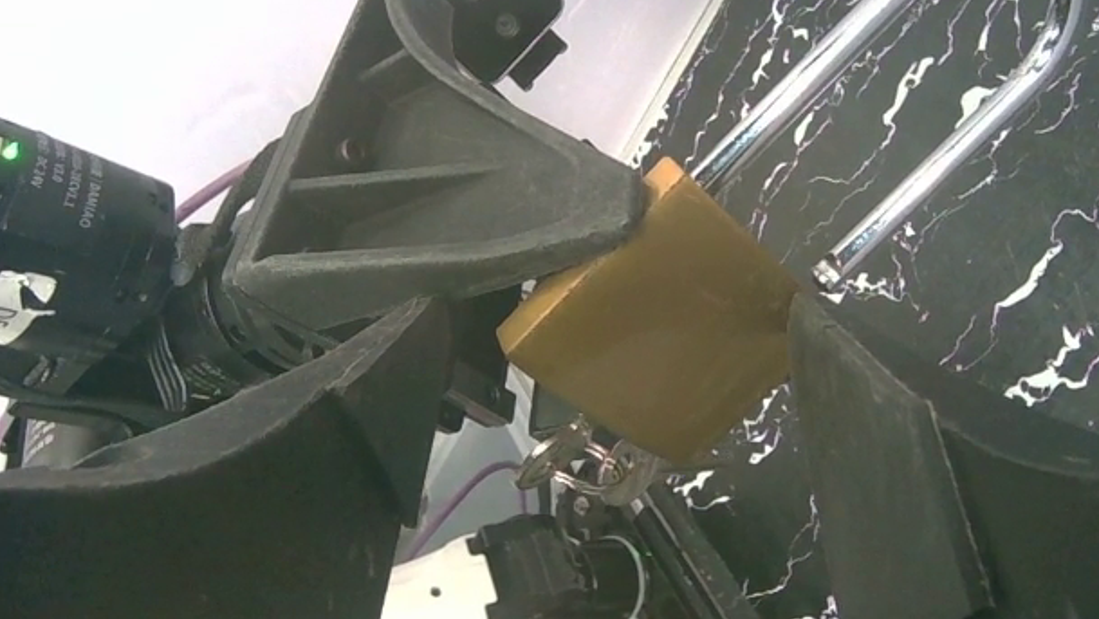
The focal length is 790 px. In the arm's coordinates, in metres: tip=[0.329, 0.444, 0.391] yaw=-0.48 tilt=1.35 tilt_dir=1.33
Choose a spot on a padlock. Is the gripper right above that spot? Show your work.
Padlock: pixel (646, 334)
Where the gripper would land: (588, 300)
Gap right in the picture ≈ 0.012 m
Gap up in the picture ≈ -0.007 m
Picture right, in the arm's axes = (cos(yaw), sin(yaw)) = (cos(-0.48), sin(-0.48)) = (0.887, -0.462)
Picture up, in the arm's axes = (-sin(yaw), cos(yaw)) = (0.462, 0.887)
Move = gap right * picture right + gap up * picture up = 0.012 * (0.887, -0.462) + (-0.007) * (0.462, 0.887) = (0.007, -0.012) m
Target = tip + move = (0.329, 0.444) + (0.007, -0.012) = (0.336, 0.432) m
Length of the move = sqrt(0.007^2 + (-0.012)^2) = 0.014 m
Lined up (within 0.02 m)? 0.014 < 0.02, so yes
